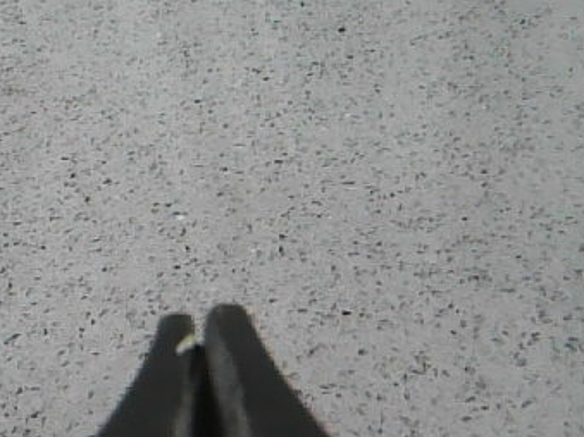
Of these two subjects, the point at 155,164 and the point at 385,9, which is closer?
the point at 155,164

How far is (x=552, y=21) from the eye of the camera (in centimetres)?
36.2

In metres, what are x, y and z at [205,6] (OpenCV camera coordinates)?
(-0.040, -0.100, 0.390)

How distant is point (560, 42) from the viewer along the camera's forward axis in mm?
354

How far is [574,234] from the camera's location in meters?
0.291

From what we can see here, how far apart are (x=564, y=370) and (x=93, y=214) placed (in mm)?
165

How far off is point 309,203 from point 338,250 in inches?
0.92

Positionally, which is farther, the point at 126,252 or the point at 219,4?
the point at 219,4

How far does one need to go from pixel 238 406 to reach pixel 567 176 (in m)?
0.244

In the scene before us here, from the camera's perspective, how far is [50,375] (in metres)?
0.268

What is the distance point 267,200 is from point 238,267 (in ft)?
0.102

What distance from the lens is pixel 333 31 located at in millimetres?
369

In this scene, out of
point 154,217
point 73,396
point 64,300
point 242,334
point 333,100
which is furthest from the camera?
point 333,100

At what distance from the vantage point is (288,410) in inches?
3.48

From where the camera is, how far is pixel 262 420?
0.282 feet

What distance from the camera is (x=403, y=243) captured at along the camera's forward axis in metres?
0.294

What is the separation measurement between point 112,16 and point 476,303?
0.218 metres

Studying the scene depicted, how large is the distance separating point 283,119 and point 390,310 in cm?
9.7

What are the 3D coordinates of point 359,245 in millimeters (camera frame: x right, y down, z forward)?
(23, 9, 294)

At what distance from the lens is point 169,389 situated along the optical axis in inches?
3.59

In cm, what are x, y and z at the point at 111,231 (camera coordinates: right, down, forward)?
(-6.6, 0.5, 30.5)

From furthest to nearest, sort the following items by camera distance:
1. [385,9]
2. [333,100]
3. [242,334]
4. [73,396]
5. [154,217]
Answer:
[385,9] → [333,100] → [154,217] → [73,396] → [242,334]
